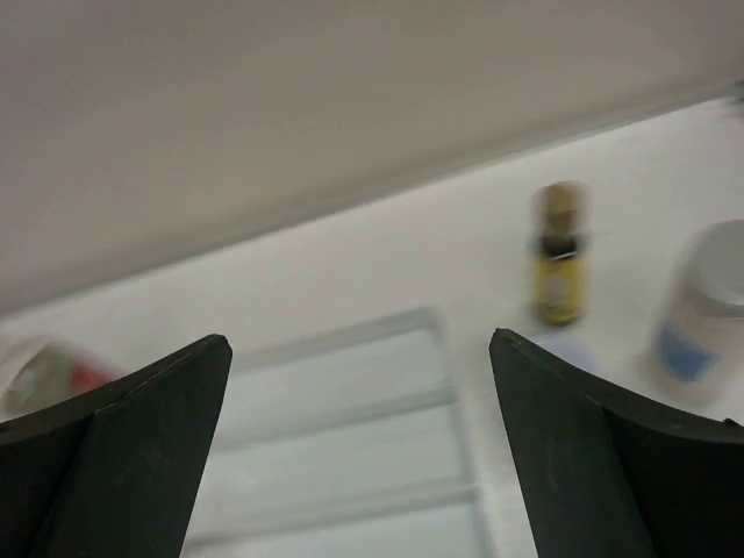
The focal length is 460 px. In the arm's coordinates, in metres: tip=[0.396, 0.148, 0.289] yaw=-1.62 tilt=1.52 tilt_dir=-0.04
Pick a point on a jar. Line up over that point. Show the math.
Jar: pixel (701, 330)
Spot straight below the gripper: (474, 504)
Offset right in the image ≈ 0.164 m
Offset up in the image ≈ 0.068 m
Image right, in the arm's axes = (cos(yaw), sin(yaw)) = (cos(-1.62), sin(-1.62)) = (-0.049, -0.999)
Image up, in the arm's axes = (-sin(yaw), cos(yaw)) = (0.999, -0.049)
Move = offset right · image right + offset up · image up = 0.164 · (-0.049, -0.999) + 0.068 · (0.999, -0.049) = (0.060, -0.167) m
New position = tip + move = (0.396, 0.148) + (0.060, -0.167) = (0.456, -0.019) m
Length of the move = √(0.060² + (-0.167)²) = 0.177 m
Already lined up (within 0.02 m)? 0.177 ≥ 0.02, so no
